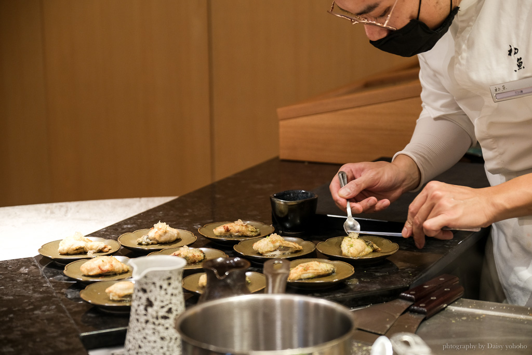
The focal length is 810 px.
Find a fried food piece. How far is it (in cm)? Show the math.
Position in the image: (81, 245)
Edge pixels: (59, 244), (110, 247)
Size in the image = √((110 − 59)² + (247 − 244)²) = 51 px
Physical size ≈ 8.1 cm
Distance = focal length × physical size / size in the image = 810 × 8.1 / 51 = 128.6 cm
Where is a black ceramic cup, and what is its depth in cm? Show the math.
Position in the image: (293, 211)
Edge pixels: (273, 225), (317, 195)
Size in the image = √((317 − 273)² + (225 − 195)²) = 53 px
Physical size ≈ 9.4 cm
Distance = focal length × physical size / size in the image = 810 × 9.4 / 53 = 143.7 cm
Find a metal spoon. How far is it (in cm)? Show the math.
Position in the image: (350, 219)
Edge pixels: (341, 171), (352, 231)
Size in the image = √((352 − 341)² + (231 − 171)²) = 61 px
Physical size ≈ 10.6 cm
Distance = focal length × physical size / size in the image = 810 × 10.6 / 61 = 140.8 cm
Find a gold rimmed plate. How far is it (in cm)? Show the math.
Position in the image: (250, 275)
Edge pixels: (182, 283), (265, 281)
Size in the image = √((265 − 182)² + (283 − 281)²) = 83 px
Physical size ≈ 11.8 cm
Distance = focal length × physical size / size in the image = 810 × 11.8 / 83 = 115.2 cm
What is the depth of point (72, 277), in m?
1.177
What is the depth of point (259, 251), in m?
1.284
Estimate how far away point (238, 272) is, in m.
1.032
